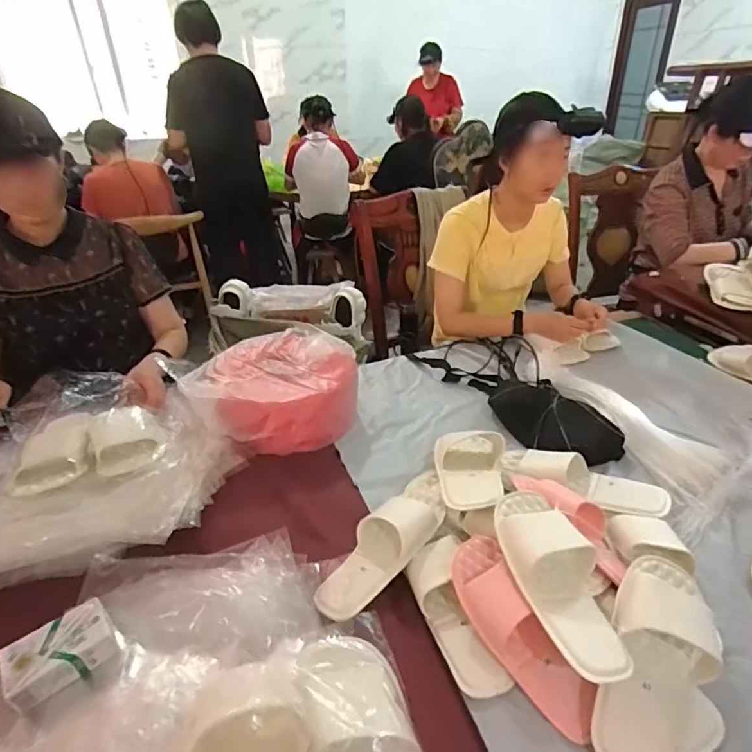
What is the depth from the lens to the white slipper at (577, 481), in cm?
80.0
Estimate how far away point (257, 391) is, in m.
0.934
